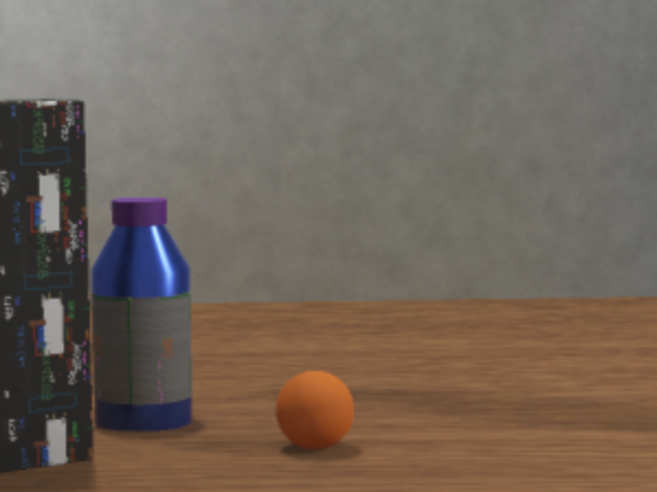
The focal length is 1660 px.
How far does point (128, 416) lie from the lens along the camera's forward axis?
2.876 feet

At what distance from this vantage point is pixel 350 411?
0.831 m

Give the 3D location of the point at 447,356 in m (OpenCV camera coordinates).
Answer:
(0.078, 0.073, 1.096)

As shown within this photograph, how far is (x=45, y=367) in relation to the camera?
31.35 inches

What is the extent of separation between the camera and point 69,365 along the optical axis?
804 millimetres

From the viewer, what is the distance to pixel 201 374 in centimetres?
103.6

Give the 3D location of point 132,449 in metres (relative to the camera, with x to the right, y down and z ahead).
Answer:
(-0.100, 0.104, 0.839)

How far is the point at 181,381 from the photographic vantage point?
34.88 inches

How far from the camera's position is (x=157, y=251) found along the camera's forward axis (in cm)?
87.6

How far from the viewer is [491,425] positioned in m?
0.897
